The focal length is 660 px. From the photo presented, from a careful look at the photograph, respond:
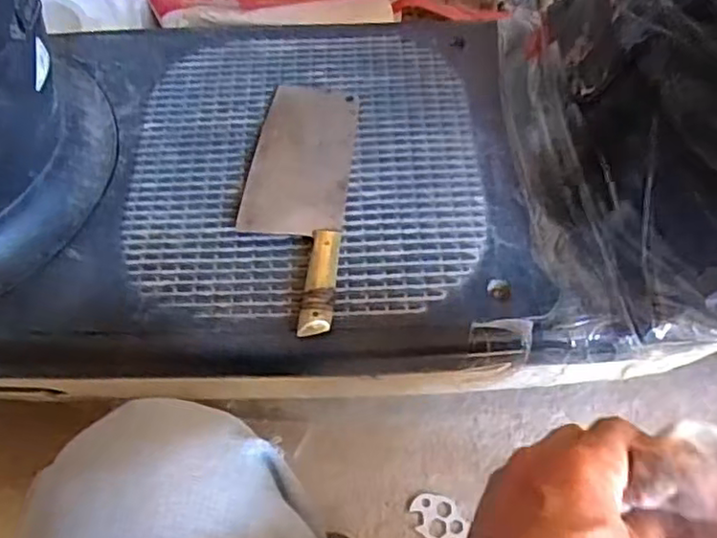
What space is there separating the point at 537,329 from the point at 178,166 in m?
0.29

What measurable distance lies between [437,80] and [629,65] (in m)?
0.17

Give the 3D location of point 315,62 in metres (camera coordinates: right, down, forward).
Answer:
(-0.036, -0.173, 0.553)

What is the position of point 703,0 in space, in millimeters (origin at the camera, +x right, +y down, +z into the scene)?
(183, -143, 361)

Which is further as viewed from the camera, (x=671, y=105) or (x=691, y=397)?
(x=691, y=397)

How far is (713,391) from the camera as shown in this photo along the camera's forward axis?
0.72 meters

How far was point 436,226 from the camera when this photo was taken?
464 millimetres

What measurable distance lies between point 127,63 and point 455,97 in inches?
10.88

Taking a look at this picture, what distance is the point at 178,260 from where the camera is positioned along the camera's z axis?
1.478ft

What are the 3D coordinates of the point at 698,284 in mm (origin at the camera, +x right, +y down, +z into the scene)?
(203, 9, 406)

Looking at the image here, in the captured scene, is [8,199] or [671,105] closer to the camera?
[671,105]

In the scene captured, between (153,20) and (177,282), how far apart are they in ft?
1.96

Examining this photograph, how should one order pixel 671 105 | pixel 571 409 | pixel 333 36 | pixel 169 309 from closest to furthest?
pixel 671 105 < pixel 169 309 < pixel 333 36 < pixel 571 409

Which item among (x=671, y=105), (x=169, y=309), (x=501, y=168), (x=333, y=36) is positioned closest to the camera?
(x=671, y=105)

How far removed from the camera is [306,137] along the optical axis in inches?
19.79

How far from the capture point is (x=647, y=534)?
0.28m

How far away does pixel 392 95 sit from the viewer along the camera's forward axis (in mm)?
530

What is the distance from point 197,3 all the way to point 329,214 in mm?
564

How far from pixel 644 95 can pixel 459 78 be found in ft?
0.55

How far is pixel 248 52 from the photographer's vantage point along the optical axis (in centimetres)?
55.9

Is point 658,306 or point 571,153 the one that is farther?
point 571,153

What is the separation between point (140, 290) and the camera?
438mm

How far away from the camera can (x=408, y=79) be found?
0.54 meters
